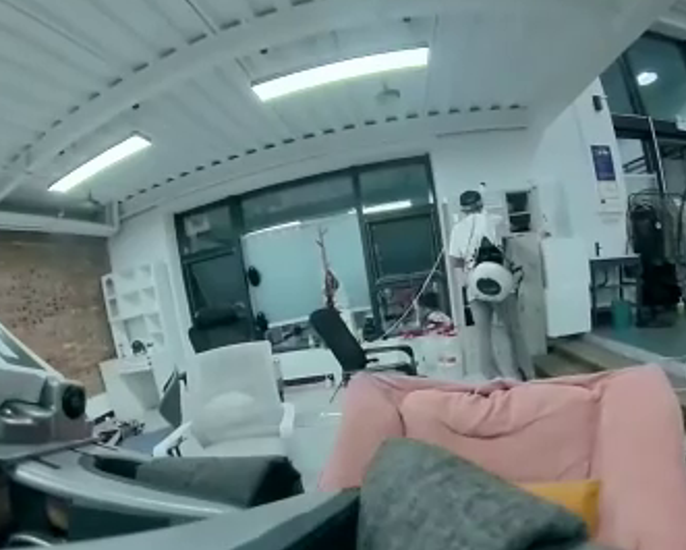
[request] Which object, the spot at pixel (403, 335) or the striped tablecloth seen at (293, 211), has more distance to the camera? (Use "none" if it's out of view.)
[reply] none
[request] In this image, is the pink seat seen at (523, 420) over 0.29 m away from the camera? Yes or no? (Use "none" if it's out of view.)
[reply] yes
